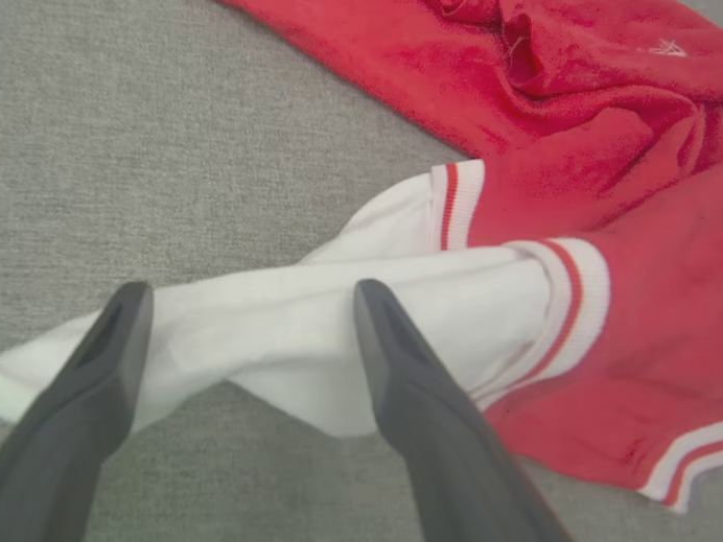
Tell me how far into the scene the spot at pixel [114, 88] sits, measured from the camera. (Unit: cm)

15.9 centimetres

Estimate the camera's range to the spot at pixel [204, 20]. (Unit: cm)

18.5 centimetres

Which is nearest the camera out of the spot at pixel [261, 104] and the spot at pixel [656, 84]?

the spot at pixel [261, 104]

